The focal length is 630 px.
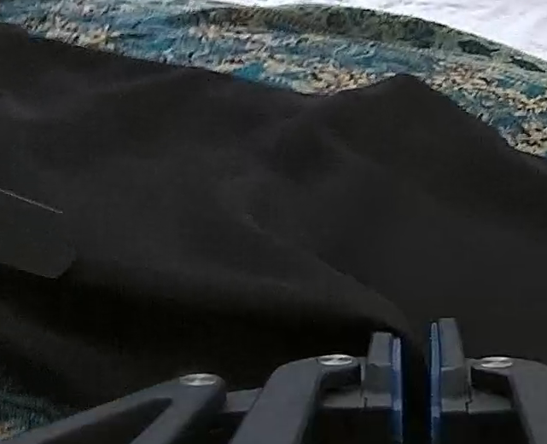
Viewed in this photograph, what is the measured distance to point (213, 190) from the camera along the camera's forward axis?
25.8 cm

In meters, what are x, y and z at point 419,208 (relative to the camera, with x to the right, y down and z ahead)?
(0.063, -0.006, 0.271)

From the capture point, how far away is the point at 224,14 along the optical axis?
0.616 m

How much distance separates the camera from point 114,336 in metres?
0.180

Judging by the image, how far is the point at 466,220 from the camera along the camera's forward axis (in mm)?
262

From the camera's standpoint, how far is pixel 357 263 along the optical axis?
0.230 metres

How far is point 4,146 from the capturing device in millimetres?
306

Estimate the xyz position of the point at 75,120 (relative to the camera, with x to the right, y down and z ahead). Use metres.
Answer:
(-0.109, -0.052, 0.333)

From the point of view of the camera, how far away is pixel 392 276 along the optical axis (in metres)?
0.224

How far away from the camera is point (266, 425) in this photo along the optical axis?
0.259 feet

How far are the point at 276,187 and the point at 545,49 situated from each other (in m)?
0.539

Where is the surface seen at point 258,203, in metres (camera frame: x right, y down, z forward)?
(-0.006, -0.007, 0.254)

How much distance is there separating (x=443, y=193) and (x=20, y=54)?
29.5 cm

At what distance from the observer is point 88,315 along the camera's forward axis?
0.185m

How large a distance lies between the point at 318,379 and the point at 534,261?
0.553ft
